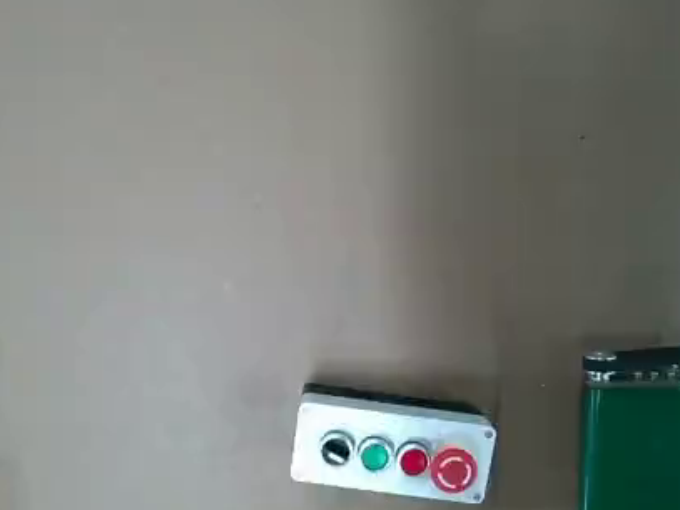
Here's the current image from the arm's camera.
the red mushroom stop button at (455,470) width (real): 4 centimeters.
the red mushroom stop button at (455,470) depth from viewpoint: 54 centimeters.
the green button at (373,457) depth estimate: 55 centimeters.
